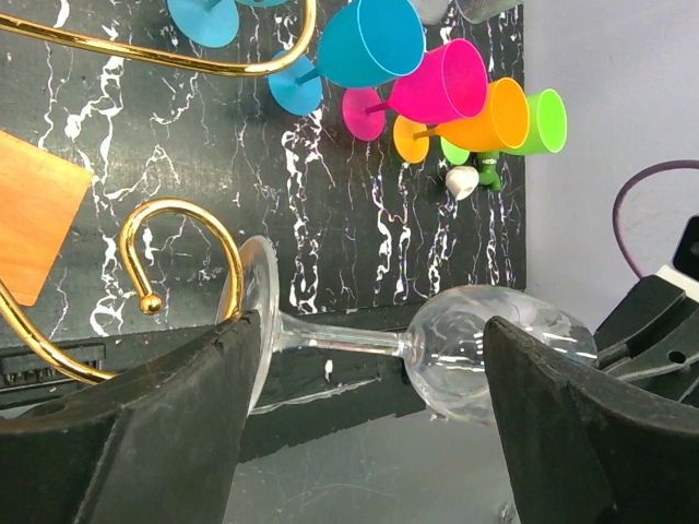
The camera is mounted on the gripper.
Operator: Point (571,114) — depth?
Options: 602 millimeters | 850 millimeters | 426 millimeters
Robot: 850 millimeters
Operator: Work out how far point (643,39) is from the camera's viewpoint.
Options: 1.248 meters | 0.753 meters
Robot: 0.753 meters
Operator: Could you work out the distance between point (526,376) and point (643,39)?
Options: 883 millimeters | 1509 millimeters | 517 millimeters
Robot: 883 millimeters
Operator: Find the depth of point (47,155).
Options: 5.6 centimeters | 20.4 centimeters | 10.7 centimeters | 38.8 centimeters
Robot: 38.8 centimeters
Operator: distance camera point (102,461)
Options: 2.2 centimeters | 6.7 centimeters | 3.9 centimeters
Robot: 6.7 centimeters
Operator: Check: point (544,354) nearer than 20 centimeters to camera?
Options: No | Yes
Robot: Yes
